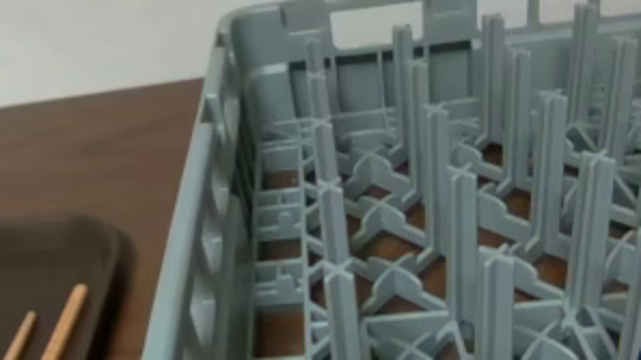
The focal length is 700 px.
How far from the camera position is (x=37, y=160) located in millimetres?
513

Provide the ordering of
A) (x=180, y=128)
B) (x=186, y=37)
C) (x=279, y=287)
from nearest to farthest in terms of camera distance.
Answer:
(x=279, y=287) < (x=180, y=128) < (x=186, y=37)

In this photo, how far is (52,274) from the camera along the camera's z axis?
0.392 meters

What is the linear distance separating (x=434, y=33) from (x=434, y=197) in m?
0.139

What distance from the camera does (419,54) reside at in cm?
45.8

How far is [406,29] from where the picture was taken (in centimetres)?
44.9

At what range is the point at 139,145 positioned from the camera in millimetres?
517

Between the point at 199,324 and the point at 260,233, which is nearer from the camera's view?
the point at 199,324

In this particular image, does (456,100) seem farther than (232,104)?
Yes

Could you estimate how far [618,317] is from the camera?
0.299 m

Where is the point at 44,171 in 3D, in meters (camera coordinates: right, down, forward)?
(-0.202, -0.006, 0.497)

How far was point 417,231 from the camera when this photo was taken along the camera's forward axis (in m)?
0.370

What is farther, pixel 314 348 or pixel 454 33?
pixel 454 33

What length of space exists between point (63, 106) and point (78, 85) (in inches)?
0.91

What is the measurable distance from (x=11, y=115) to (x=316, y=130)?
375 mm

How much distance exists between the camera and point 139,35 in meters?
0.575

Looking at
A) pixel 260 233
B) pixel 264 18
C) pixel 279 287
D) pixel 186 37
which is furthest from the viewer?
pixel 186 37

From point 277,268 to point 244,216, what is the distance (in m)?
0.032

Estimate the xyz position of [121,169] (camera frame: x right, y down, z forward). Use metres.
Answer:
(-0.141, -0.008, 0.489)

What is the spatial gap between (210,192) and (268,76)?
18.6 cm

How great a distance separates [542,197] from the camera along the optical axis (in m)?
0.347

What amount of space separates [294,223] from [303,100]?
110 millimetres

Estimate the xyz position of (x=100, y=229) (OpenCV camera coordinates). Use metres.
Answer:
(-0.131, 0.029, 0.408)
